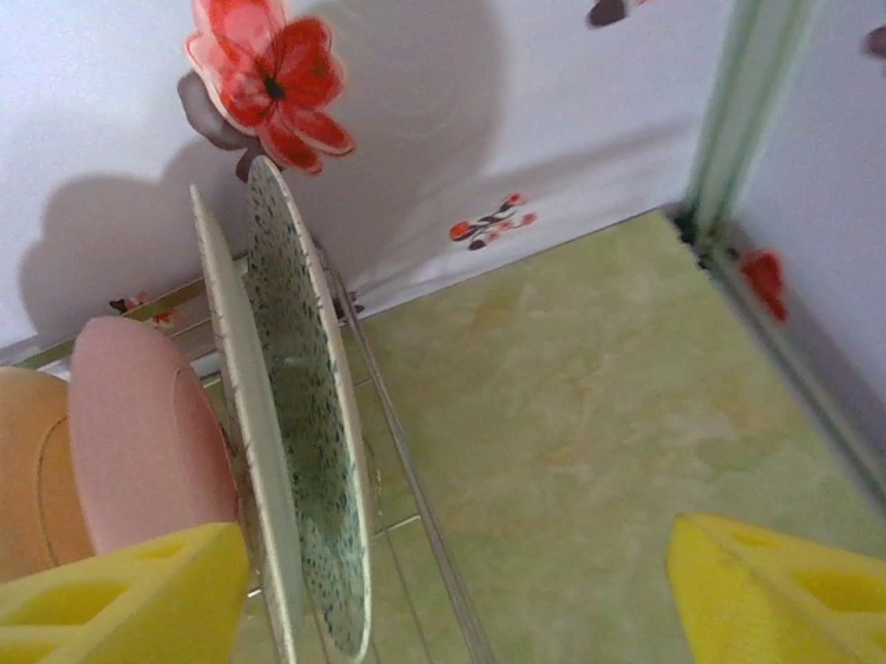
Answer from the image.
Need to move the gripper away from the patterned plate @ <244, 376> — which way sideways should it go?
Right
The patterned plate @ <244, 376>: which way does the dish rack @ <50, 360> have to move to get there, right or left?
Right
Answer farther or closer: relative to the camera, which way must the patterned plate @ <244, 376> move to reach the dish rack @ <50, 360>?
Farther
